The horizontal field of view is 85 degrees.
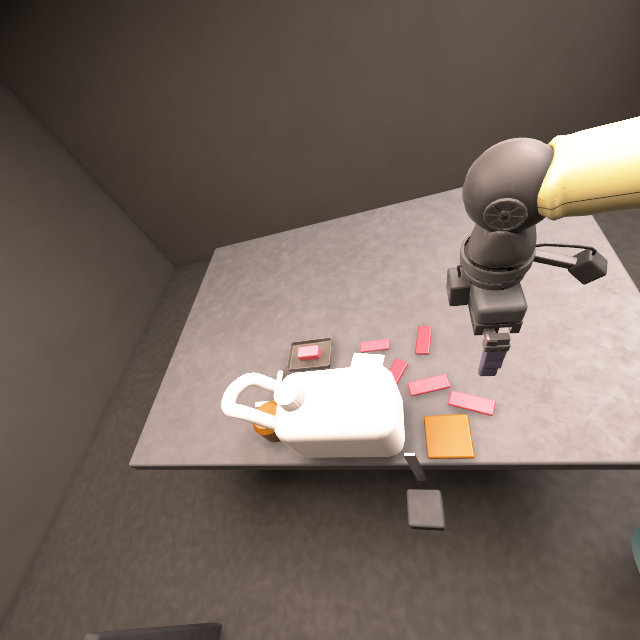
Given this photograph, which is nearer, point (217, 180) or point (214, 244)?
point (217, 180)

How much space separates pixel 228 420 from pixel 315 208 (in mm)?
2065

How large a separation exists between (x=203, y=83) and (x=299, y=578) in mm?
2848

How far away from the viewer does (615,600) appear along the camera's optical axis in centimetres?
121.1

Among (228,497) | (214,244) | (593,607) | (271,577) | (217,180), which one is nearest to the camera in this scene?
(593,607)

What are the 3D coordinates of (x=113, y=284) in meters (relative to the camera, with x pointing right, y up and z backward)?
(-1.732, 0.298, -2.917)

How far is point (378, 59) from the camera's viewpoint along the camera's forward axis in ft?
6.721

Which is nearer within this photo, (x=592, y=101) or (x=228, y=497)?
(x=228, y=497)

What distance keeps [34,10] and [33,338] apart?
194.6 centimetres

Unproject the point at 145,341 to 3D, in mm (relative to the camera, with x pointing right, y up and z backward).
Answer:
(-1534, -189, -3059)

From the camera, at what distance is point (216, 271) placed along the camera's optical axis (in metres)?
2.008

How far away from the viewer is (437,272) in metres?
1.429

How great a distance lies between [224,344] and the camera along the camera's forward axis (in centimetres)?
161.8

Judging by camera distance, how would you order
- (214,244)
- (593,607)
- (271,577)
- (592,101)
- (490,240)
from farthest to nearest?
(214,244) → (592,101) → (271,577) → (593,607) → (490,240)

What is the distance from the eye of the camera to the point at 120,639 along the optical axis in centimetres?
113.0

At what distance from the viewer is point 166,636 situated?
129.2 cm

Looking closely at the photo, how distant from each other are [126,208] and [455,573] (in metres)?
3.462

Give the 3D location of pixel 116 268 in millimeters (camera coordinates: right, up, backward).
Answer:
(-1736, 439, -2967)

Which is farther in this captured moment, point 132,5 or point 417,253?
point 132,5

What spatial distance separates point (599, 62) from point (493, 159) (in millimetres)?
2587

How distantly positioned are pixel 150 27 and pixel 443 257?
2158 millimetres

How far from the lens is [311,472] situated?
1.852 meters

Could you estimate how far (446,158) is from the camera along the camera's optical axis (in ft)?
8.122
